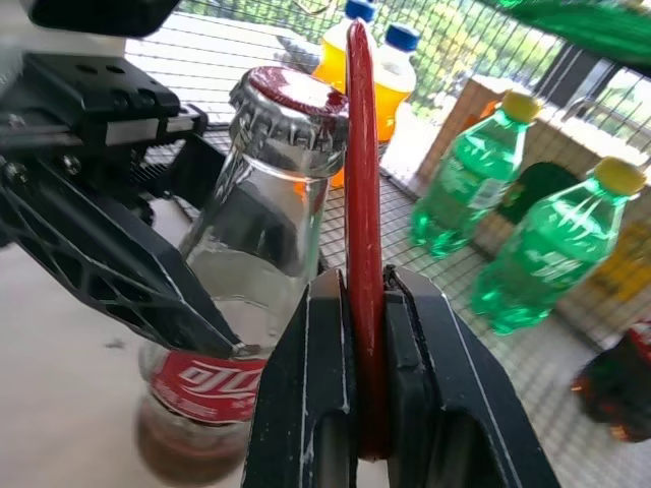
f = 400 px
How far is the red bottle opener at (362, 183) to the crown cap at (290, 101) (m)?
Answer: From the red bottle opener at (362, 183) to the crown cap at (290, 101) it is 0.038 m.
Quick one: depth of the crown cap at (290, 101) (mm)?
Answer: The z-distance from the camera to the crown cap at (290, 101) is 100 mm.
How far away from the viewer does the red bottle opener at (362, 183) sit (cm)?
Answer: The estimated depth of the red bottle opener at (362, 183) from the camera is 7.5 cm.
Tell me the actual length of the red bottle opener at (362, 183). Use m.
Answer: At its longest, the red bottle opener at (362, 183) measures roughly 0.090 m.
